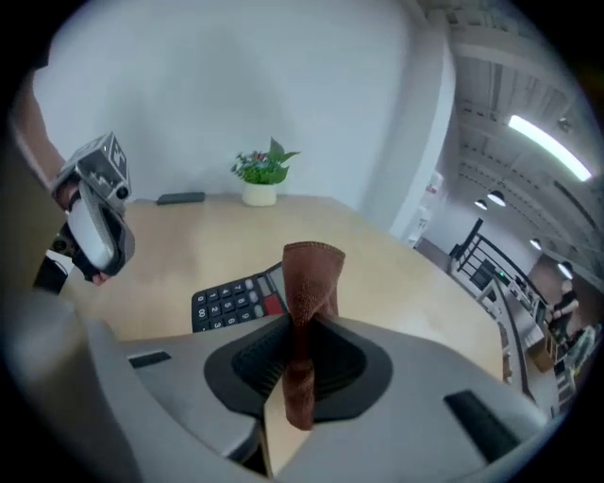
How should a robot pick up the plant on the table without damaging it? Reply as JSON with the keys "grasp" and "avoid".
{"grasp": "hold the pot gently around its sides and keep it upright", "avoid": "squeezing or pulling the leaves"}
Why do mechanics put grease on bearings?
Grease reduces friction and wear between the moving parts so the bearing runs smoothly and lasts longer.
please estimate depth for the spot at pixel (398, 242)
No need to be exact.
52 cm.
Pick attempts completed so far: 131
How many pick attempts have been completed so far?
131 pick attempts
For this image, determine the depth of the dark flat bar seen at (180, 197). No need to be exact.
39 cm.
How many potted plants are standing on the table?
There is one potted plant on the table.
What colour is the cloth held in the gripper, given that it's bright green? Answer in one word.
Brown
